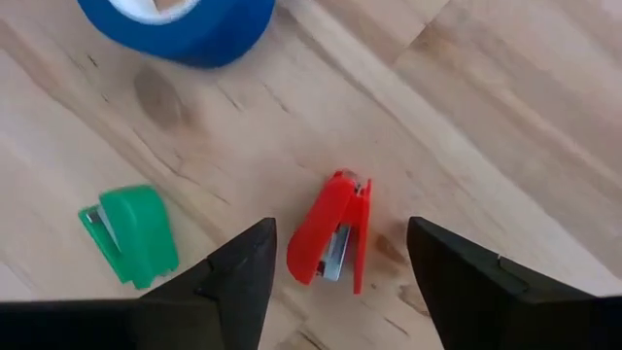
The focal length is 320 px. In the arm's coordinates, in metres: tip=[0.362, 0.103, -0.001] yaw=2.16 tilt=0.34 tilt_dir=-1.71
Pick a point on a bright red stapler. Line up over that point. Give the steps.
Bright red stapler: pixel (330, 231)
Going straight down, the gripper lands at: (347, 229)
Gap right in the picture ≈ -0.005 m
Gap up in the picture ≈ 0.000 m
Picture right, in the arm's axes = (cos(yaw), sin(yaw)) = (cos(2.16), sin(2.16)) = (-0.556, 0.831)
Picture up, in the arm's axes = (-sin(yaw), cos(yaw)) = (-0.831, -0.556)
Move = gap right · picture right + gap up · picture up = -0.005 · (-0.556, 0.831) + 0.000 · (-0.831, -0.556) = (0.003, -0.004) m
Goal = tip + move = (0.362, 0.103) + (0.003, -0.004) = (0.365, 0.099) m
Distance to move = √(0.003² + (-0.004)²) = 0.005 m
Lined up already (within 0.02 m)? 0.005 < 0.02, so yes
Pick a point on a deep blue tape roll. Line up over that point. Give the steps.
Deep blue tape roll: pixel (194, 23)
Going straight down, the gripper lands at: (347, 229)
Gap right in the picture ≈ -0.044 m
Gap up in the picture ≈ 0.066 m
Picture right, in the arm's axes = (cos(yaw), sin(yaw)) = (cos(2.16), sin(2.16)) = (-0.556, 0.831)
Picture up, in the arm's axes = (-sin(yaw), cos(yaw)) = (-0.831, -0.556)
Move = gap right · picture right + gap up · picture up = -0.044 · (-0.556, 0.831) + 0.066 · (-0.831, -0.556) = (-0.030, -0.073) m
Goal = tip + move = (0.362, 0.103) + (-0.030, -0.073) = (0.332, 0.030) m
Distance to move = √((-0.030)² + (-0.073)²) = 0.079 m
Lined up already (within 0.02 m)? 0.079 ≥ 0.02, so no
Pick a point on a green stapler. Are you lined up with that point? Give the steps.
Green stapler: pixel (131, 233)
Going straight down, the gripper lands at: (347, 229)
Gap right in the picture ≈ -0.078 m
Gap up in the picture ≈ -0.004 m
Picture right, in the arm's axes = (cos(yaw), sin(yaw)) = (cos(2.16), sin(2.16)) = (-0.556, 0.831)
Picture up, in the arm's axes = (-sin(yaw), cos(yaw)) = (-0.831, -0.556)
Move = gap right · picture right + gap up · picture up = -0.078 · (-0.556, 0.831) + (-0.004) · (-0.831, -0.556) = (0.047, -0.063) m
Goal = tip + move = (0.362, 0.103) + (0.047, -0.063) = (0.409, 0.040) m
Distance to move = √(0.047² + (-0.063)²) = 0.079 m
Lined up (within 0.02 m)? 0.079 ≥ 0.02, so no
